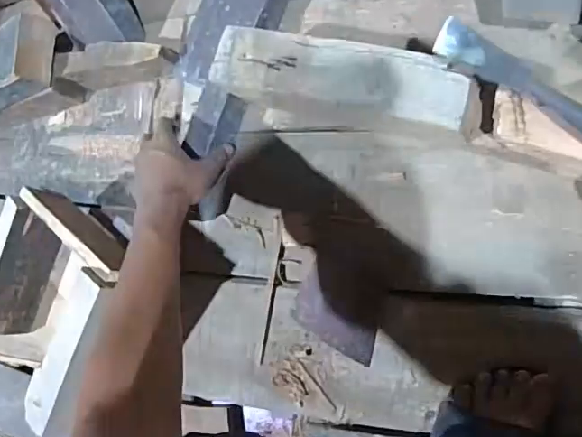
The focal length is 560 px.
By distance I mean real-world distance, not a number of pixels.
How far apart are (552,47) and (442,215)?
228 millimetres

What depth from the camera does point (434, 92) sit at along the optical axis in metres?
0.496

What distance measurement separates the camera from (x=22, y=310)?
769mm

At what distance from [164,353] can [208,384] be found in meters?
0.269

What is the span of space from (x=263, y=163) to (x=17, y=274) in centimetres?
39.7

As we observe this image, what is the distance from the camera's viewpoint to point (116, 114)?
807 mm

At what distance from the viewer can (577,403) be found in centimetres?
47.6

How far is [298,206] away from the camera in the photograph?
66.1 cm

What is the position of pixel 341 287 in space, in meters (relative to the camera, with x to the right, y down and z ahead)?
(0.057, 0.077, 0.621)

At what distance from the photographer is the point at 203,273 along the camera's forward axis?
704 mm

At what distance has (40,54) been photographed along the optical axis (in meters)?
0.754

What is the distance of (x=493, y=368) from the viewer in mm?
529

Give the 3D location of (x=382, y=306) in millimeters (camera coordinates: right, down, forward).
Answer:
(100, 97, 601)

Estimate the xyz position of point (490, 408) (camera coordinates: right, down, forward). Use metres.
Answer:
(0.197, 0.193, 0.509)

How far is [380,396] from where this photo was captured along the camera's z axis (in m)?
0.590
